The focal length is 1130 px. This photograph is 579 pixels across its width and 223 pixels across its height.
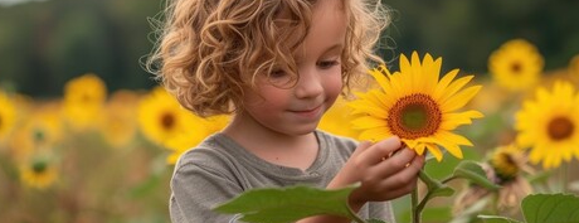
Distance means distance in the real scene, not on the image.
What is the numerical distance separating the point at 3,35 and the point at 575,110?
23479 millimetres

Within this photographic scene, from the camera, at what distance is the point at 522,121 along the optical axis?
8.12ft

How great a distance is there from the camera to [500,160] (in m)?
1.96

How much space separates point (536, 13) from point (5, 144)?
14433 millimetres

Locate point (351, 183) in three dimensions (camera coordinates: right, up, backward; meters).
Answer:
(0.06, -0.07, -1.11)

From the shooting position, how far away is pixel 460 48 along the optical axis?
18.3 meters

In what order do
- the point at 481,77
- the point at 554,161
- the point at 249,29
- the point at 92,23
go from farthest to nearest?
the point at 92,23 → the point at 481,77 → the point at 554,161 → the point at 249,29

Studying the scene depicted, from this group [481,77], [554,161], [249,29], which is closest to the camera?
[249,29]

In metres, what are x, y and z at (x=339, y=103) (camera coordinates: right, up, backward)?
(0.07, 0.01, -1.58)

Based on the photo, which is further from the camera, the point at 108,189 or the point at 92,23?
the point at 92,23

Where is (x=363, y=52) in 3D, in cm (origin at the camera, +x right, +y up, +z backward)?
(10, 8, -153)

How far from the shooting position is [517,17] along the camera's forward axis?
17.9 metres

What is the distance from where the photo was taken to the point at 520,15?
17.9 meters

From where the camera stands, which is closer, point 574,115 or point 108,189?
point 574,115

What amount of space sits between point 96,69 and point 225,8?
22951mm

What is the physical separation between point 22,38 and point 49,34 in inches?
25.5

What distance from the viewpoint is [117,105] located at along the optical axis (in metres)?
9.05

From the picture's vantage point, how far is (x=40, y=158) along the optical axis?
3548 mm

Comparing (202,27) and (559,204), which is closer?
(559,204)

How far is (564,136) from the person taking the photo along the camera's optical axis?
8.05ft

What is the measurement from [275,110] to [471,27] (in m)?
17.5

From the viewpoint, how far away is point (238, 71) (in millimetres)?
1409

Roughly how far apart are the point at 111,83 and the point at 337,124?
1958 cm
